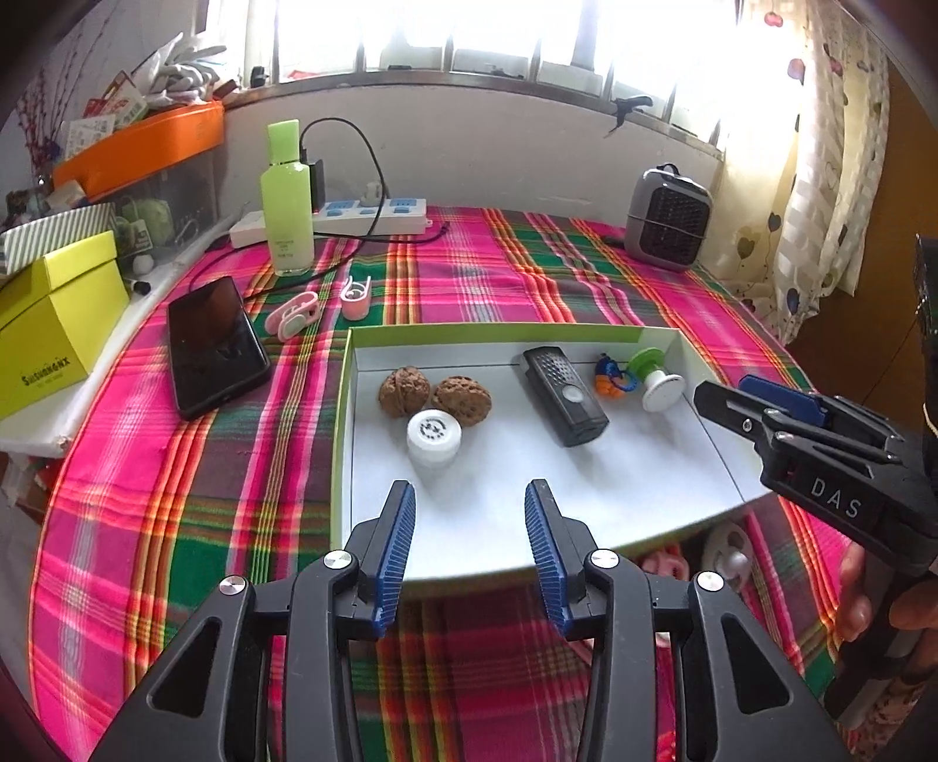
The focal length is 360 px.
Q: A puck slides from the grey heater horizontally toward the left border of the image. Will it go over the image's central vertical line?
A: Yes.
Q: Which direction, left or right in the image, do you nudge the power strip to move it nearer the black phone?
A: Left.
Q: Using only one horizontal arrow key, which one, left or right, walks a crosshair from the green-and-white spool onto the green bottle at pixel (286, 205)?
A: Left.
Q: In a mirrored copy of the camera image, which side of the power strip would the green-and-white spool appear on: left or right?
A: Left.
Q: Moving a pointer rightward across the image, is the green bottle at pixel (286, 205) reached after the white round cap at pixel (434, 437)?
A: No.
Q: To guard the white round cap at pixel (434, 437) against a sideways collision with the grey heater, on which side of the white round cap at pixel (434, 437) should a bumper go, right or left?
A: Right.
